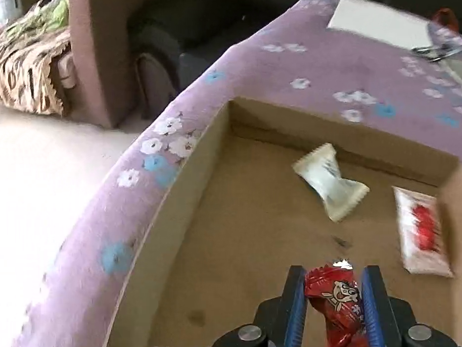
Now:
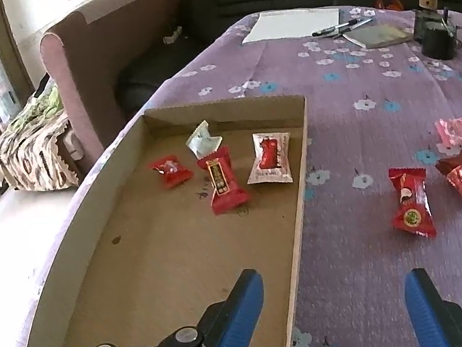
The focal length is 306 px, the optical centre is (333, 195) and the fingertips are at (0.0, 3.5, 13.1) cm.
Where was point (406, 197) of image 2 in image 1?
out of view
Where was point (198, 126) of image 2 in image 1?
[318, 149]
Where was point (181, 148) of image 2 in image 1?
[283, 169]
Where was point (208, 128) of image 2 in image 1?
[336, 158]
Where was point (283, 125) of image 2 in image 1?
[419, 180]
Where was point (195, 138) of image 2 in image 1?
[319, 169]
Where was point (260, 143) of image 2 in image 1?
[411, 208]
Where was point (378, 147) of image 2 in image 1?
out of view
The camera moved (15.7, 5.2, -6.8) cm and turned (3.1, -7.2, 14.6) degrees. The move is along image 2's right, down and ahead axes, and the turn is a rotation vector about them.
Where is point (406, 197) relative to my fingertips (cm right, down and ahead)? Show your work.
Same point in image 1: out of view, so can't triangulate
Depth ≈ 23.2 cm
Right of the camera = (x - centre x) * depth / focal length = (406 - 333) * 23.2 / 306 = 5.5 cm
Down from the camera = (y - centre y) * depth / focal length = (197 - 195) * 23.2 / 306 = 0.2 cm
Offset = (right, down, depth) - fingertips = (5.5, 0.2, 23.2) - (0.0, 3.5, 13.1) = (5.5, -3.3, 10.1) cm
If I closed now, would that point be between the fingertips? no
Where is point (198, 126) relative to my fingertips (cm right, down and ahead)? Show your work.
Same point in image 1: (318, 149)
Lens distortion: too large to triangulate
Depth ≈ 30.3 cm
Right of the camera ≈ -14.7 cm
Down from the camera ≈ -7.5 cm
Offset = (right, down, depth) - fingertips = (-14.7, -7.5, 30.3) - (0.0, 3.5, 13.1) = (-14.7, -11.0, 17.2) cm
If I closed now, would that point be between the fingertips? no
